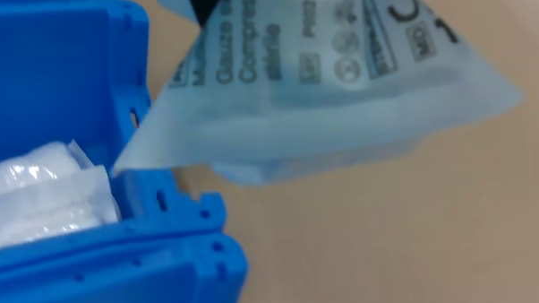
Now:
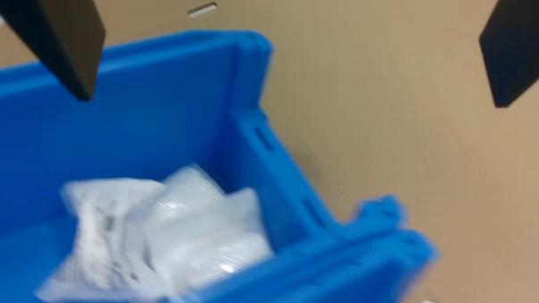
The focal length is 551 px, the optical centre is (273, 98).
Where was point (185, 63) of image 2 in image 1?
[44, 22]
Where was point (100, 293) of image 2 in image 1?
out of view
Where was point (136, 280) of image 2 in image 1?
out of view
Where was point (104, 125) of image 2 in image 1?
out of view
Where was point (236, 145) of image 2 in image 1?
[112, 124]
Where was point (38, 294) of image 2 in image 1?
out of view
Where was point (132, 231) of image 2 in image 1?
out of view
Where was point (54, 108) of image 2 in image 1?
out of view
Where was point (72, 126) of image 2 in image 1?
out of view
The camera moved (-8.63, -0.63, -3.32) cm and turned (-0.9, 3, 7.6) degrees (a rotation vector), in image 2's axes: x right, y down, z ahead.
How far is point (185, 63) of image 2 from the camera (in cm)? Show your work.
Match in image 1: (44, 22)
Lens distortion: small
Corrected for the turn = (44, 22) rotated by (0.9, -3, -7.6) degrees = (0, 45)
Shift in x = 0 - 185 = -185 px
Pixels from centre = 0 - 273 = -273 px
Depth = (focal length * move right - pixels from centre * move ahead) / shift = (551 * (-8.63) - (-273) * (-3.32)) / (-185) = (-4755.13 - 906.36) / (-185) = -5661.49 / (-185) = 30.6 cm
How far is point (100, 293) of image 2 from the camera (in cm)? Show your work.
Match in image 1: out of view, so can't triangulate
Depth by eye: about 31.7 cm
